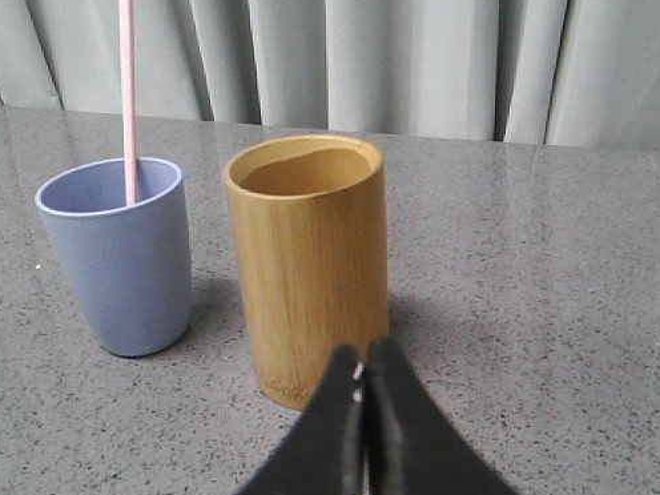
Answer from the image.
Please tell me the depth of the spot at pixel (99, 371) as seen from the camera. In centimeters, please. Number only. 39.9
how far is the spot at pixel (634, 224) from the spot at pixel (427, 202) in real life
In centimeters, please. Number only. 16.6
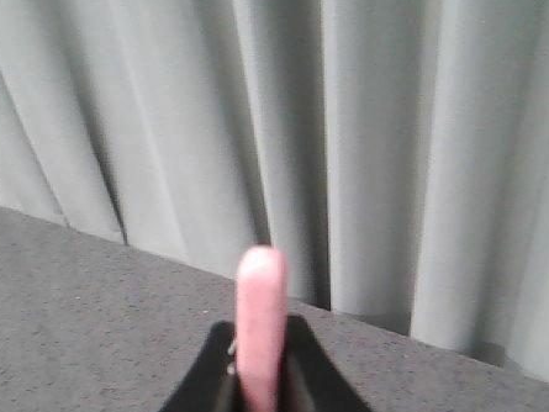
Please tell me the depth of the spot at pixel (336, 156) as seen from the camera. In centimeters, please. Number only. 54.2
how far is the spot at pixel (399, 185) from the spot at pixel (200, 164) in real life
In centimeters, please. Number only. 19.5
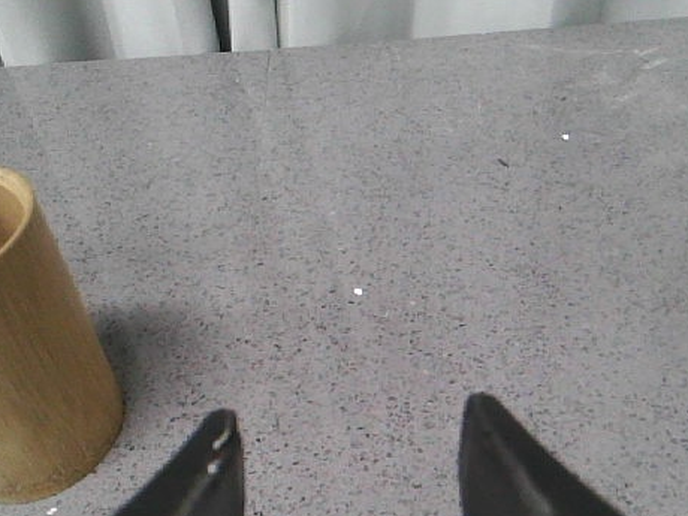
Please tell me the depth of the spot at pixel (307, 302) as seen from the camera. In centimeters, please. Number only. 41.1
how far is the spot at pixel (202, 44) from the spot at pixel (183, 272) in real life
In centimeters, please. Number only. 27.9
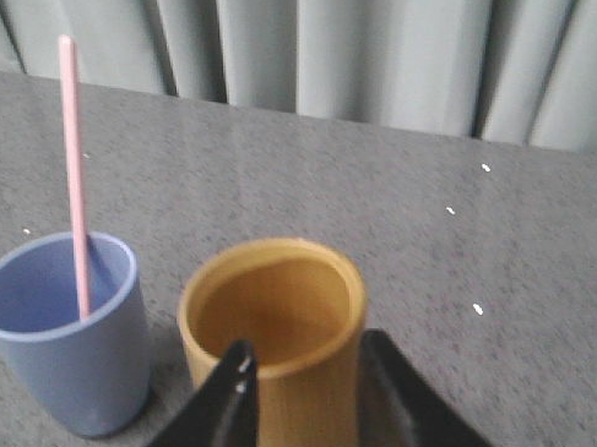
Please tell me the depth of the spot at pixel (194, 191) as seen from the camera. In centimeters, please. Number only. 54.7
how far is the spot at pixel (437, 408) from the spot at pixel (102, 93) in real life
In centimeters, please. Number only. 69.3
